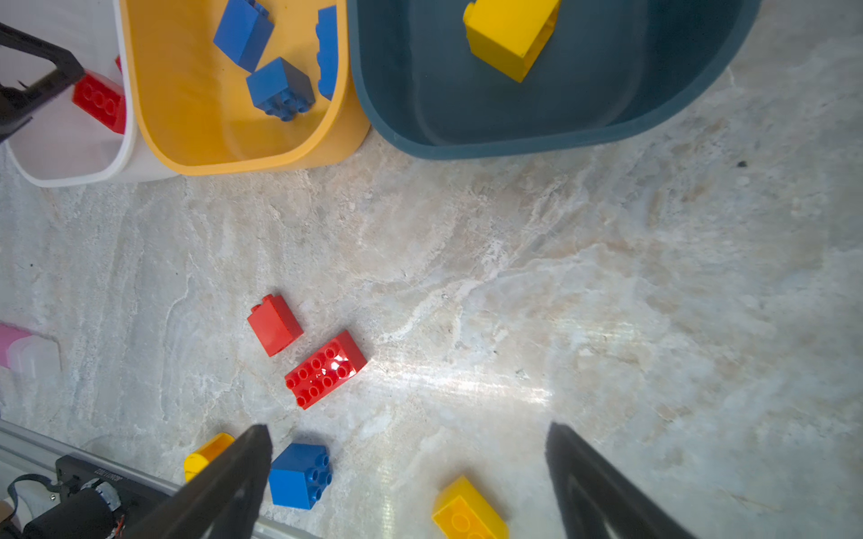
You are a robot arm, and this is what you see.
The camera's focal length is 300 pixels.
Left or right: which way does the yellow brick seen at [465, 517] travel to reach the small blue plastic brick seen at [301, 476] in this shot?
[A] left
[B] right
A
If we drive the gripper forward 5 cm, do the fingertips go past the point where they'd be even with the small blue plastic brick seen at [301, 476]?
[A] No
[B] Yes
A
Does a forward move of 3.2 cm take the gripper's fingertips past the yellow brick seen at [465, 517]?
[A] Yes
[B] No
B
